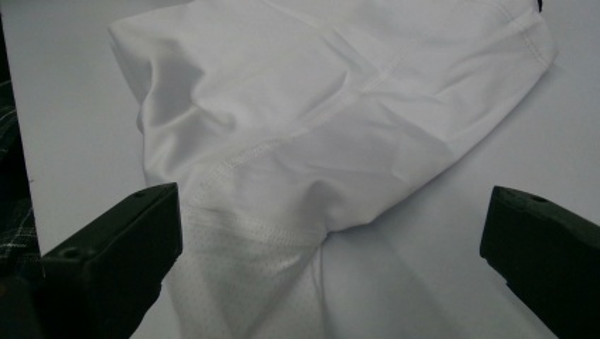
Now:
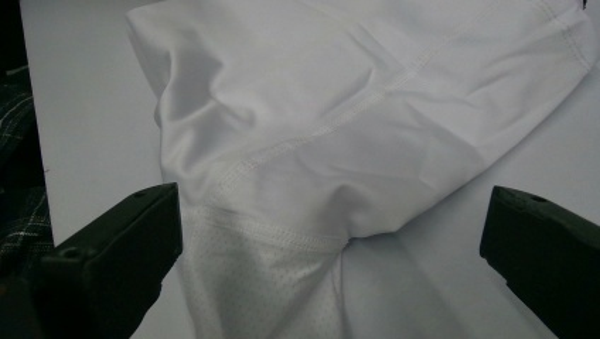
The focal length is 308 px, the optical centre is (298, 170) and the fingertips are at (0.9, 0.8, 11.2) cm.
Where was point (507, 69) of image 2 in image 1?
[472, 69]
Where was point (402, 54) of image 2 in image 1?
[375, 57]
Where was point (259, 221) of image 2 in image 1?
[239, 218]
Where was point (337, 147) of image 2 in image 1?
[314, 146]
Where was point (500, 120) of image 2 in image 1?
[467, 116]
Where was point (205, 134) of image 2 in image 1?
[187, 139]
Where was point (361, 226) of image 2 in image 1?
[337, 220]
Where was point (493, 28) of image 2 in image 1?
[458, 31]
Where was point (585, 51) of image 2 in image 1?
[542, 50]
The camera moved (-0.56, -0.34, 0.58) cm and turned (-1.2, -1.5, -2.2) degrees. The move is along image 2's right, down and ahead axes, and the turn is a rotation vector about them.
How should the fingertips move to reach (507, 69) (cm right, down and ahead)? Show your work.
Same point in image 1: (472, 69)
Lens distortion: small
Without the rotation = (472, 69) rotated by (1.2, 1.5, 2.2) degrees = (488, 67)
Shift in x = 488 - 507 = -19 px
Pixels from centre = 488 - 298 = 190 px
Depth = (focal length · move right - pixels from centre · move ahead) / shift = (308 · (-0.56) - 190 · 0.58) / (-19) = (-172.48 - 110.2) / (-19) = -282.68 / (-19) = 14.9 cm
Right of the camera = (x - centre x) · depth / focal length = (507 - 298) · 14.9 / 308 = 10.1 cm
Down from the camera = (y - centre y) · depth / focal length = (69 - 170) · 14.9 / 308 = -4.9 cm
Offset = (right, down, depth) - fingertips = (10.1, -4.9, 14.9) - (0.9, 0.8, 11.2) = (9.2, -5.7, 3.7) cm
If I closed now, would that point be between the fingertips? no
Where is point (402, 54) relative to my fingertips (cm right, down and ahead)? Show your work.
Same point in image 1: (375, 57)
Lens distortion: small
Without the rotation = (375, 57) rotated by (1.2, 1.5, 2.2) degrees = (389, 52)
Shift in x = 389 - 402 = -13 px
Pixels from centre = 389 - 298 = 91 px
Depth = (focal length · move right - pixels from centre · move ahead) / shift = (308 · (-0.56) - 91 · 0.58) / (-13) = (-172.48 - 52.78) / (-13) = -225.26 / (-13) = 17.3 cm
Right of the camera = (x - centre x) · depth / focal length = (402 - 298) · 17.3 / 308 = 5.8 cm
Down from the camera = (y - centre y) · depth / focal length = (54 - 170) · 17.3 / 308 = -6.5 cm
Offset = (right, down, depth) - fingertips = (5.8, -6.5, 17.3) - (0.9, 0.8, 11.2) = (4.9, -7.3, 6.1) cm
If I closed now, would that point be between the fingertips? no
